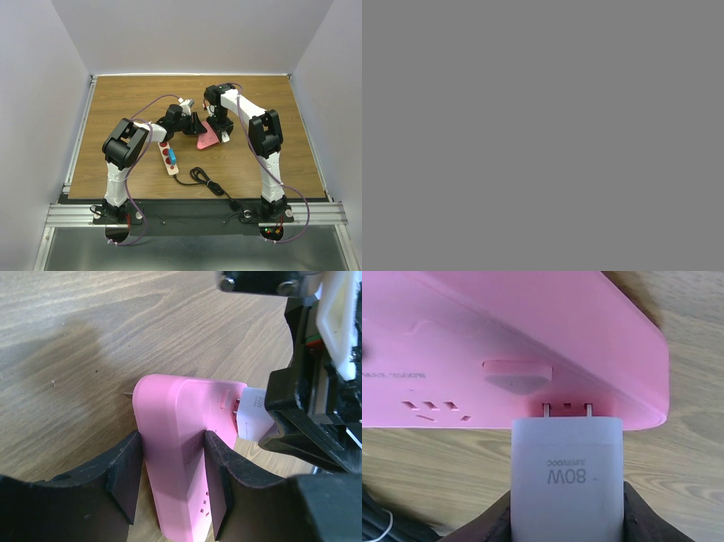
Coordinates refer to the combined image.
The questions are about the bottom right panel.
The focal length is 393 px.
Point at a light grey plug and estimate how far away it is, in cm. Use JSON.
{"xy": [566, 536], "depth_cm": 10.3}
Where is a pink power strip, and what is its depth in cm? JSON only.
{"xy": [466, 317], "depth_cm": 7.0}
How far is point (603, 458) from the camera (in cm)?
10.5
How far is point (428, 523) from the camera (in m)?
0.33
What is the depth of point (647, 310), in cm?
13.4
